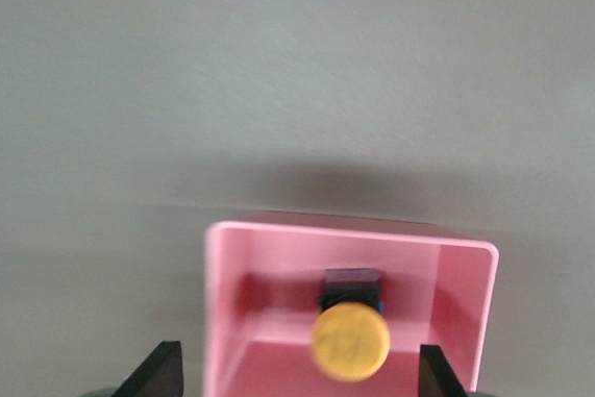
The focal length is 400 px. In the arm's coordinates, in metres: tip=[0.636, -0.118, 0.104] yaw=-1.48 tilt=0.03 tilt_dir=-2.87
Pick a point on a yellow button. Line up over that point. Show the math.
Yellow button: pixel (350, 333)
Spot straight below the gripper: (312, 273)
Gap right in the image ≈ 0.020 m
Gap up in the image ≈ -0.007 m
Image right, in the arm's axes = (cos(yaw), sin(yaw)) = (cos(-1.48), sin(-1.48)) = (0.091, -0.996)
Image up, in the arm's axes = (-sin(yaw), cos(yaw)) = (0.996, 0.091)
Move = gap right × image right + gap up × image up = 0.020 × (0.091, -0.996) + (-0.007) × (0.996, 0.091) = (-0.005, -0.021) m
Goal = tip + move = (0.636, -0.118) + (-0.005, -0.021) = (0.631, -0.139) m
Length of the move = √((-0.005)² + (-0.021)²) = 0.022 m
Lined up before moving (within 0.02 m)? 0.022 ≥ 0.02, so no
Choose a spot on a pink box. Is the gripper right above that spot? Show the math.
Pink box: pixel (267, 258)
Spot straight below the gripper: (312, 273)
Gap right in the image ≈ -0.030 m
Gap up in the image ≈ 0.011 m
Image right, in the arm's axes = (cos(yaw), sin(yaw)) = (cos(-1.48), sin(-1.48)) = (0.091, -0.996)
Image up, in the arm's axes = (-sin(yaw), cos(yaw)) = (0.996, 0.091)
Move = gap right × image right + gap up × image up = -0.030 × (0.091, -0.996) + 0.011 × (0.996, 0.091) = (0.008, 0.031) m
Goal = tip + move = (0.636, -0.118) + (0.008, 0.031) = (0.644, -0.087) m
Length of the move = √(0.008² + 0.031²) = 0.032 m
Lined up (within 0.02 m)? 0.032 ≥ 0.02, so no
